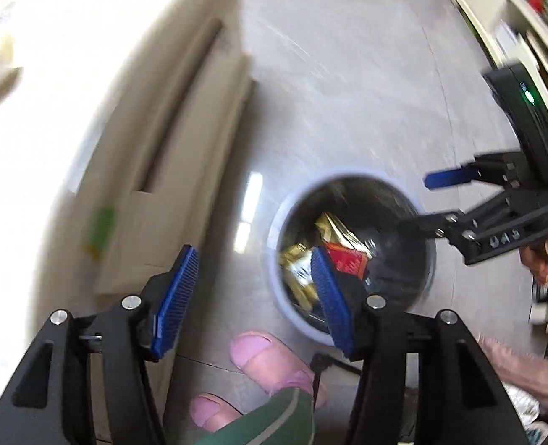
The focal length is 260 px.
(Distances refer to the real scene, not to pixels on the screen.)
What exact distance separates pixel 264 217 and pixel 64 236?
17.87 inches

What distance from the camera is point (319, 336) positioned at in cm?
29.2

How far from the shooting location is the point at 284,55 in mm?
660

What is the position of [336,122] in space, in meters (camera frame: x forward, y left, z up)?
(0.610, -0.162, 0.249)

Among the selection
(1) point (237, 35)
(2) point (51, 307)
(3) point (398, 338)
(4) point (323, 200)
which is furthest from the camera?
(1) point (237, 35)

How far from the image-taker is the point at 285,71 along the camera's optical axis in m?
0.64

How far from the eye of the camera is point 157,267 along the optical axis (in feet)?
1.11

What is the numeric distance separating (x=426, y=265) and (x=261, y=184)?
1.246 feet

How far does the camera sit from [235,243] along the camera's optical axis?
53.6cm

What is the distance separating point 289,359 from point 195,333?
199 millimetres

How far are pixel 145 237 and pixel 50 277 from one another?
19.4 cm

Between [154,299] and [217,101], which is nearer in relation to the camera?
[154,299]

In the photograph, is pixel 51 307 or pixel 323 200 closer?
pixel 51 307

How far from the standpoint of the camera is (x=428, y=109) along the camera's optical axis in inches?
25.28

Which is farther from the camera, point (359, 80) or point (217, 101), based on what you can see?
point (359, 80)

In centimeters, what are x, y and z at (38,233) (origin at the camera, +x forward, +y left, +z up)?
(9.6, 12.5, -1.1)

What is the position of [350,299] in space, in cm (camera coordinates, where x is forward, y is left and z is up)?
(8.9, -2.8, -2.8)

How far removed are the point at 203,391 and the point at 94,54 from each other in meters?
0.59

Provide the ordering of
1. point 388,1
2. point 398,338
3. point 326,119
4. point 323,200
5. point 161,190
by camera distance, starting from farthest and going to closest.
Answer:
point 388,1, point 326,119, point 323,200, point 161,190, point 398,338

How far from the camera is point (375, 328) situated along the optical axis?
74 millimetres

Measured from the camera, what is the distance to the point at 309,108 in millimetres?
616

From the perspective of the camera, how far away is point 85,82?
0.12 m

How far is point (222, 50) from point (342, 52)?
1.626 feet
